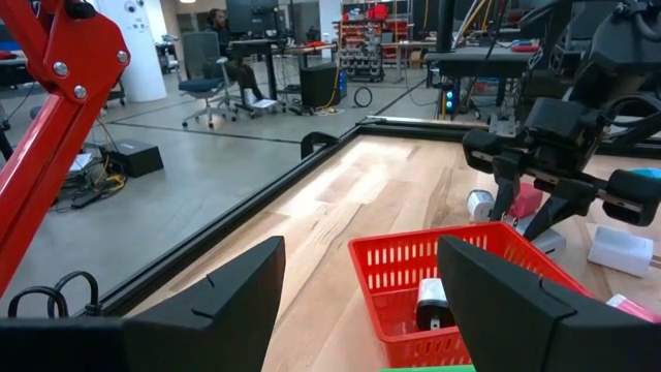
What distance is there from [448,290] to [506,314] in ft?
0.087

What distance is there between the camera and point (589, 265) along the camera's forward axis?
342 mm

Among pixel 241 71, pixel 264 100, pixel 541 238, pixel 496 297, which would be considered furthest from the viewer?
pixel 264 100

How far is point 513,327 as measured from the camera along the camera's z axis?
0.069m

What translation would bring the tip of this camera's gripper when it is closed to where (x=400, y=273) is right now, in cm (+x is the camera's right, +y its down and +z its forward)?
(5.2, 5.9, 20.3)

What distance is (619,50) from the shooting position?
0.290 meters

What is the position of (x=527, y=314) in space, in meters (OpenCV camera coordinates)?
(0.038, 0.025, 0.065)

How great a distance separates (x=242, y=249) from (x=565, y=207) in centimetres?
34.7

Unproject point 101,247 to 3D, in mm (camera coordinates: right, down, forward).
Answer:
(-1285, 324, 1839)

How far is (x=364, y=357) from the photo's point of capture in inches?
10.24

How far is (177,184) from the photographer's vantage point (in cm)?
255.1

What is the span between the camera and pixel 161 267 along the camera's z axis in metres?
0.342

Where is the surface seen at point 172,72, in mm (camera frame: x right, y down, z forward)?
(-2600, -1886, 5389)

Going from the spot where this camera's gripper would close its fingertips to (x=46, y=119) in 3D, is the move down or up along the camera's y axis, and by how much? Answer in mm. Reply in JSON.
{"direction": "up", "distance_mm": 56}

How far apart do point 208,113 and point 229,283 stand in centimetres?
430.9

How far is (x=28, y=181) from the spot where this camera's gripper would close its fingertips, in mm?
174

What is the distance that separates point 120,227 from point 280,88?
3.414 m

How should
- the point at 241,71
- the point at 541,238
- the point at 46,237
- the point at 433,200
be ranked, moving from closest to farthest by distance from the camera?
the point at 541,238, the point at 433,200, the point at 46,237, the point at 241,71

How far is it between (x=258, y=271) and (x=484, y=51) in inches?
45.57

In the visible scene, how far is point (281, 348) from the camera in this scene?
0.268m

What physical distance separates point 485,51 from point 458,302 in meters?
1.129

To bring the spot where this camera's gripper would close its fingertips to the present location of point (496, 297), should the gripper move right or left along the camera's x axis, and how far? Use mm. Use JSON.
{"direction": "right", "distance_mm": 27}

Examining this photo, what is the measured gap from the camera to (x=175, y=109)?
4823 millimetres

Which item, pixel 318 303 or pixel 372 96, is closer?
pixel 318 303

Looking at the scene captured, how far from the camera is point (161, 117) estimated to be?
14.494ft

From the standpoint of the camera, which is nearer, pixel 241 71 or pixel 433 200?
pixel 433 200

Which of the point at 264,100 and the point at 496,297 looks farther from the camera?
the point at 264,100
